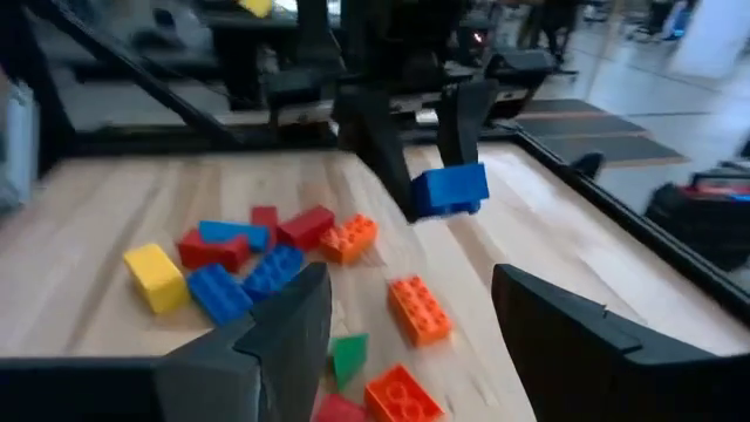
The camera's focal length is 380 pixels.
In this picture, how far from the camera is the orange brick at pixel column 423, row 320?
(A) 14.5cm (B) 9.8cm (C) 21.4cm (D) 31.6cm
D

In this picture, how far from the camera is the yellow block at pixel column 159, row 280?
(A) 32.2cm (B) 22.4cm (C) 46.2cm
A

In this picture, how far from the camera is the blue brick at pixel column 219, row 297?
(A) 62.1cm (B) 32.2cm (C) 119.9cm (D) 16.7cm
B

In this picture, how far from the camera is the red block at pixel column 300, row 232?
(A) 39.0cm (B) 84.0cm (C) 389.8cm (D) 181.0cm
A

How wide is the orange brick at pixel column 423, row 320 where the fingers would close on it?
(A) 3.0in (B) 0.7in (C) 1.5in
C

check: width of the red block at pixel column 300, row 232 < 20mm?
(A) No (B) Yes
A

